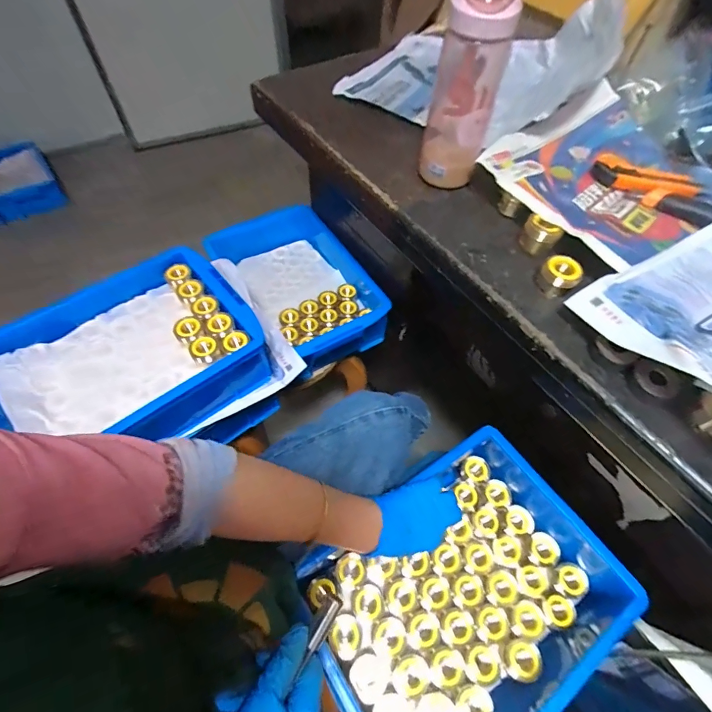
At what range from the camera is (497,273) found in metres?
0.447

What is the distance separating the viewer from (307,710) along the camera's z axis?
0.297 meters

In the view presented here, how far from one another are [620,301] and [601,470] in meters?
0.257

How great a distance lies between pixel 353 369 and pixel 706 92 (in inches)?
28.57

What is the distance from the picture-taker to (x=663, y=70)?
0.606 metres

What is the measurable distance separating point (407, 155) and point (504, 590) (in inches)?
23.30

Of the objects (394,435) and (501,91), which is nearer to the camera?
(394,435)

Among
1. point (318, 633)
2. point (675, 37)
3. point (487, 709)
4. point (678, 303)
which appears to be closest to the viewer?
point (318, 633)

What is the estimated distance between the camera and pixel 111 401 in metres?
0.508

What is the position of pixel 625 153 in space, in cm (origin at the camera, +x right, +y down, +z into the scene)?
(36.8, -27.7, 53.6)

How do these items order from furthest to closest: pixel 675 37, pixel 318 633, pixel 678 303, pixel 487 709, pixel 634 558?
pixel 675 37, pixel 634 558, pixel 487 709, pixel 678 303, pixel 318 633

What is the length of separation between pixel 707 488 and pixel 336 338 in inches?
19.32

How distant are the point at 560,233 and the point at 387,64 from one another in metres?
0.503

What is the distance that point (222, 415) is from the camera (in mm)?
573

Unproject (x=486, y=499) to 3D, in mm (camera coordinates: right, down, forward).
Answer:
(190, 208, 571)

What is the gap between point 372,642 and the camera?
1.537 feet

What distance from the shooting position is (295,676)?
30.5 cm

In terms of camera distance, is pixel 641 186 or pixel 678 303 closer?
pixel 678 303

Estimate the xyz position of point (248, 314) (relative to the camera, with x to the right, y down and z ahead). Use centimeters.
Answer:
(-15.0, -5.7, 54.6)

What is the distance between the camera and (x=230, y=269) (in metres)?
0.682

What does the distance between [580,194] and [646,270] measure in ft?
0.465

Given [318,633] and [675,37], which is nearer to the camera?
[318,633]

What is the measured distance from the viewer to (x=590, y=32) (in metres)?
0.585
